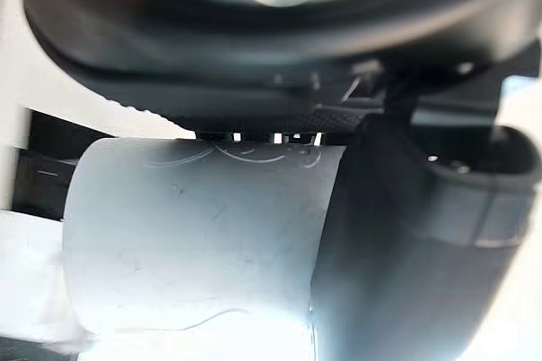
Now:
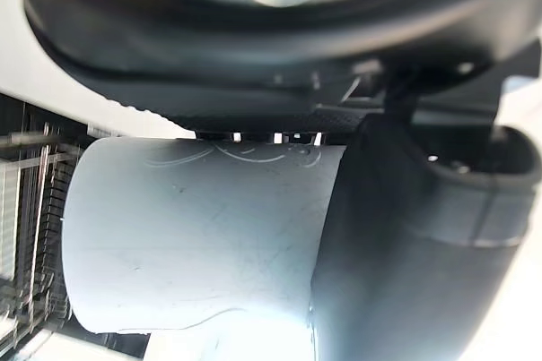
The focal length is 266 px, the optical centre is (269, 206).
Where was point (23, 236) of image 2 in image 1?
hidden
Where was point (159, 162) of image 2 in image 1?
moved
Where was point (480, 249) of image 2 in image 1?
on the gripper
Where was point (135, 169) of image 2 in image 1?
moved
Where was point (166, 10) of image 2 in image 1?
on the gripper
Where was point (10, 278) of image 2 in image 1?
hidden
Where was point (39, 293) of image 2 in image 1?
hidden
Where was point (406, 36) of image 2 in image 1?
on the gripper
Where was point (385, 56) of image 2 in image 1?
on the gripper
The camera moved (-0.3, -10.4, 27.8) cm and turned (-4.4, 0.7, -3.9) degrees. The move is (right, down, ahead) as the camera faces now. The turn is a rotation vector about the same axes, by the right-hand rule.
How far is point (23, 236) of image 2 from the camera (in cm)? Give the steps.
In image 1: hidden, so can't triangulate
Estimated depth ≈ 61.0 cm
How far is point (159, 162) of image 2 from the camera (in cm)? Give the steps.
In image 1: it moved, so can't triangulate
Estimated depth ≈ 8.6 cm
